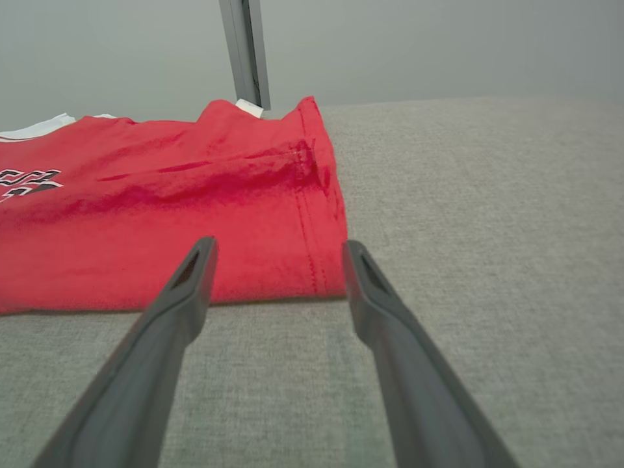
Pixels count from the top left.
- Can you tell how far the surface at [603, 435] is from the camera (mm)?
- Approx. 110 millimeters.
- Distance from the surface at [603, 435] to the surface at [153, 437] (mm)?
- Approx. 141 millimeters.
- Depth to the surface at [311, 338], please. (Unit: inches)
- Approx. 5.2 inches.
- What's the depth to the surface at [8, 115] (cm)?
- Approx. 60.7 centimeters.
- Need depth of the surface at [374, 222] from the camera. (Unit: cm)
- Approx. 18.4 centimeters.
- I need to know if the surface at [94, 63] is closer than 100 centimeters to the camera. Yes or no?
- Yes.
